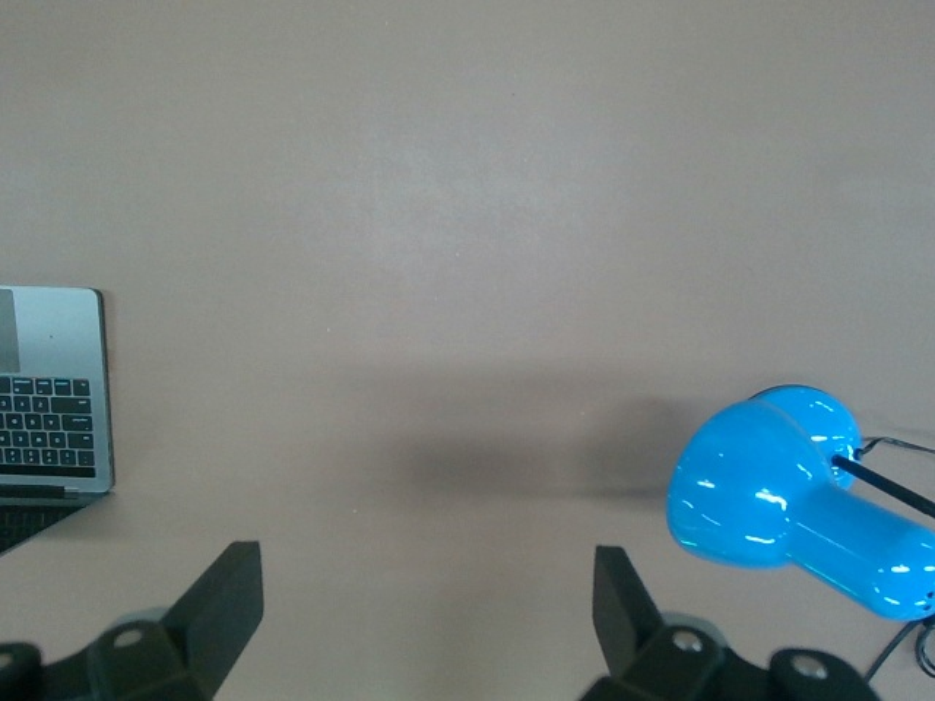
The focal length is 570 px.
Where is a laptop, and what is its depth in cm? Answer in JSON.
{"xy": [56, 456], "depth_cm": 57.8}
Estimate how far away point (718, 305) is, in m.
0.56
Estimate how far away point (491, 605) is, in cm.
60.5
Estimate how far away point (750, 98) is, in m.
0.53
